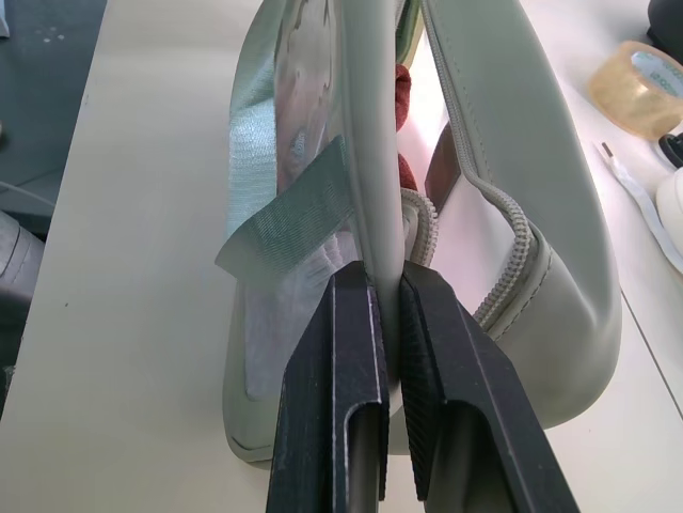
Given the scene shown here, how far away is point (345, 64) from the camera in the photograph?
0.326ft

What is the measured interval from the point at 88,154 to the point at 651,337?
40.0cm

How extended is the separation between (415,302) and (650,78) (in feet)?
1.765

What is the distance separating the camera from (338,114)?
0.100 meters

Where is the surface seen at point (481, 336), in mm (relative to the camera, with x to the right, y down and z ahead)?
(23, 13, 69)

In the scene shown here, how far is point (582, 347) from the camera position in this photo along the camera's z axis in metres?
0.094

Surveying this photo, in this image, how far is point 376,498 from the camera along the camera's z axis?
0.209 feet

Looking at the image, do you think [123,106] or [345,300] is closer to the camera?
[345,300]

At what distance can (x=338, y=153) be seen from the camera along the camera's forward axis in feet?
0.323

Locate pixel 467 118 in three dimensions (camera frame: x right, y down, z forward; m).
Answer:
(0.037, -0.039, 0.121)

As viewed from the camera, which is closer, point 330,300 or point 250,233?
point 330,300

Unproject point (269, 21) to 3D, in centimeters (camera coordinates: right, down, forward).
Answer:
(-3.4, -11.7, 21.2)

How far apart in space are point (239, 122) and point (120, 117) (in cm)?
11.2

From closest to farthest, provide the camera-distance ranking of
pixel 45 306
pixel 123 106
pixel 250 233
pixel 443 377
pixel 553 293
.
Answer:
pixel 443 377 < pixel 553 293 < pixel 250 233 < pixel 45 306 < pixel 123 106

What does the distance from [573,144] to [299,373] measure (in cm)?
10.1

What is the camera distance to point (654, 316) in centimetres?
31.7

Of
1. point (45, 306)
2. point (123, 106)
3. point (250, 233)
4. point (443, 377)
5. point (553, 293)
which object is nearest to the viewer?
point (443, 377)

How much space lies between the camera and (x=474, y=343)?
6.7 centimetres

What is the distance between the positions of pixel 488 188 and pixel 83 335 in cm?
19.5

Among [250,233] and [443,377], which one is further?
[250,233]

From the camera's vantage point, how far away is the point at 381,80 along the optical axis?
97 millimetres

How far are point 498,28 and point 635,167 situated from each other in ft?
1.221

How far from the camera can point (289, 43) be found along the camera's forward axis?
196 mm
